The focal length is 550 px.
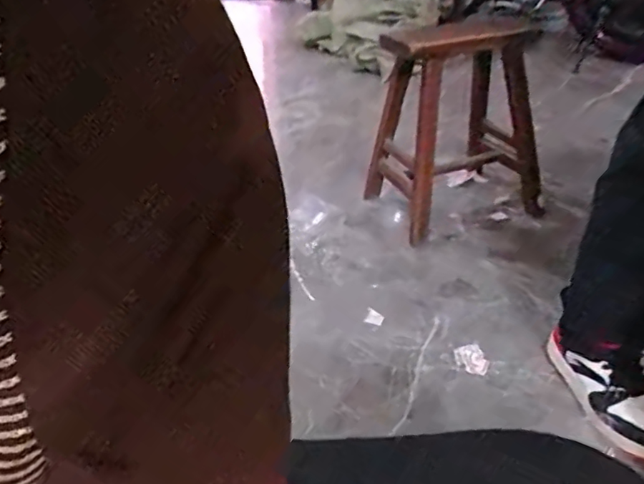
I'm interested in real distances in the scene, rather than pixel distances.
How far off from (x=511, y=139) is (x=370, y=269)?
23.11 inches

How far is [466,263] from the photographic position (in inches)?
51.36

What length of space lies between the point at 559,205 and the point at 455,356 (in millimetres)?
652

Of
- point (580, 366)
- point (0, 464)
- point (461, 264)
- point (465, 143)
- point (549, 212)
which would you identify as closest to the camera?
point (0, 464)

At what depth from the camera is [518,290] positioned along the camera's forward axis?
3.932ft

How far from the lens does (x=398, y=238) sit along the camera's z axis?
4.555 ft

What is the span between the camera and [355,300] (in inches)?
47.45

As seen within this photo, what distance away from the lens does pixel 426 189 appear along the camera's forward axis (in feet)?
4.360

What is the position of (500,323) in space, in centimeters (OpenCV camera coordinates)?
(34.2, 15.6, 105.6)

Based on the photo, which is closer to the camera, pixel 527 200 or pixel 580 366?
pixel 580 366

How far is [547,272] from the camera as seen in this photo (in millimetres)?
1207

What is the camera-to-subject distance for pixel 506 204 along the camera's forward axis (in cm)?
149.3

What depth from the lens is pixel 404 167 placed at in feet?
4.622

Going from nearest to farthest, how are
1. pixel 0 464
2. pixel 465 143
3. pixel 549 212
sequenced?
pixel 0 464
pixel 549 212
pixel 465 143

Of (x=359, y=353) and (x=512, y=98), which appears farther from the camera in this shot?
(x=512, y=98)

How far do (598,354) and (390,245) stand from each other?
601 millimetres

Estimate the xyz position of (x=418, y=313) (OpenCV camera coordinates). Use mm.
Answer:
(199, 147, 1140)

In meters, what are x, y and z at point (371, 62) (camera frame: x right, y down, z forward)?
(0.247, -0.902, 2.771)

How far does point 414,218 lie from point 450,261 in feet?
0.451

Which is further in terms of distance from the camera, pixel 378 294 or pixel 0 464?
pixel 378 294

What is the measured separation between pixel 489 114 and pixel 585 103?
1.118 meters

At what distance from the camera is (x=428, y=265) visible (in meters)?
1.324

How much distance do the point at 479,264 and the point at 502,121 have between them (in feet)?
1.516
